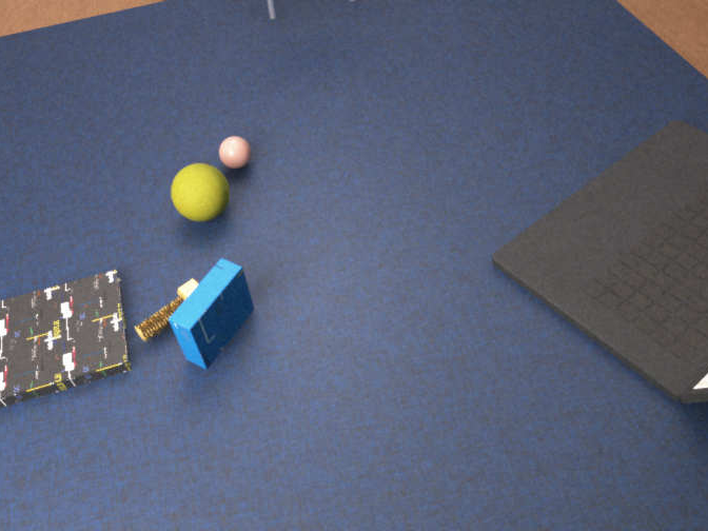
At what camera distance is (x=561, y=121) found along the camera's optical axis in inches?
33.50

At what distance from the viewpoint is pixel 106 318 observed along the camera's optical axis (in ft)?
2.191

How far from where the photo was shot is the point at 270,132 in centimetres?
87.0

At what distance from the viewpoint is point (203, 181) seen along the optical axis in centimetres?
72.4

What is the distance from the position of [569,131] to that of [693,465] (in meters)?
0.435

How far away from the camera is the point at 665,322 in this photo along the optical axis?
63.6cm

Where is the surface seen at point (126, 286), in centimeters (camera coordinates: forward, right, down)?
(71.4, -24.9, 2.3)

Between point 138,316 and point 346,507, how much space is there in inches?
11.75

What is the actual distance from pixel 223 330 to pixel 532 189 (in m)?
0.392

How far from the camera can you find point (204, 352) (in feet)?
2.048

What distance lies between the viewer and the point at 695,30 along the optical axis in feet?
7.796

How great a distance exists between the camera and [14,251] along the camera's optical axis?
0.756 meters

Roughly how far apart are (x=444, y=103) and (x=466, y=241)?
0.248 metres

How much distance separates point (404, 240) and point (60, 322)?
14.72 inches

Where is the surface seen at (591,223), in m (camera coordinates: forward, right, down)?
(0.721, 0.255, -0.045)

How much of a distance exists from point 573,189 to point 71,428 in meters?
0.595

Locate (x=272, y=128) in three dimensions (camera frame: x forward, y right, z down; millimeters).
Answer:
(876, -109, -183)

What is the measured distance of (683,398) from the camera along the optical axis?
23.04 inches
